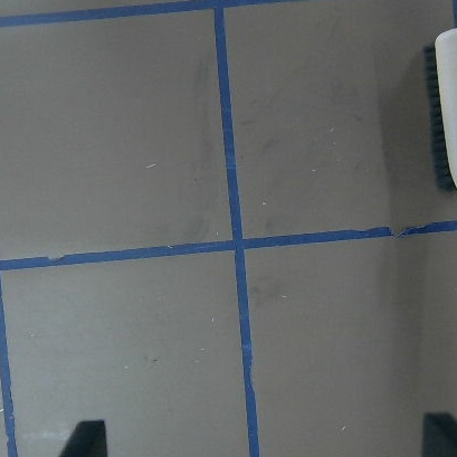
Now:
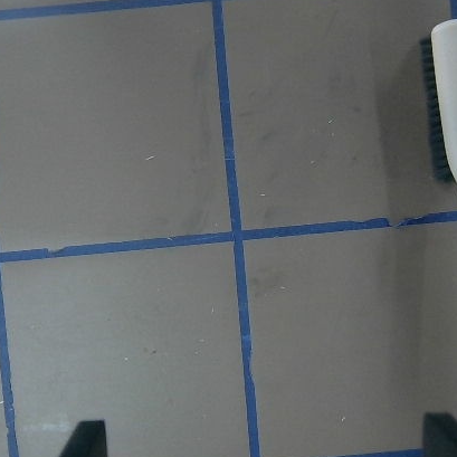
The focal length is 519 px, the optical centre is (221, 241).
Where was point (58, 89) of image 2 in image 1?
[59, 97]
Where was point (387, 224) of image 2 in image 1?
[388, 233]
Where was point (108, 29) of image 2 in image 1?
[109, 36]
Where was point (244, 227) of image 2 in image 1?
[245, 236]
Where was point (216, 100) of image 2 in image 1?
[217, 108]
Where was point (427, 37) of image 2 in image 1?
[431, 45]
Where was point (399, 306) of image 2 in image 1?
[400, 316]
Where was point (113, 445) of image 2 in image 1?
[113, 453]
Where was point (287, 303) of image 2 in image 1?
[288, 312]
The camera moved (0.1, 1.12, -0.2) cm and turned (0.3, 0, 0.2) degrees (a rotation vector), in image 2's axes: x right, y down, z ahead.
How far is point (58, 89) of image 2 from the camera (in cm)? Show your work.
Same point in image 1: (59, 97)
Lens distortion: small
Without the rotation = (59, 97) rotated by (-0.3, 0, -0.2) degrees = (59, 100)
Parallax in y = 100 - 89 = 11 px
Pixels from centre = 100 - 241 = -141 px
Depth = (focal length * move down - pixels from centre * move ahead) / parallax = (519 * 1.12 - (-141) * (-0.2)) / 11 = (581.28 - 28.2) / 11 = 553.08 / 11 = 50.3 cm
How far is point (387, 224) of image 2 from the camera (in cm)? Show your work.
Same point in image 1: (388, 233)
Lens distortion: small
Without the rotation = (388, 233) rotated by (-0.3, 0, -0.2) degrees = (388, 235)
Parallax in y = 235 - 224 = 11 px
Pixels from centre = 235 - 241 = -6 px
Depth = (focal length * move down - pixels from centre * move ahead) / parallax = (519 * 1.12 - (-6) * (-0.2)) / 11 = (581.28 - 1.2) / 11 = 580.08 / 11 = 52.7 cm
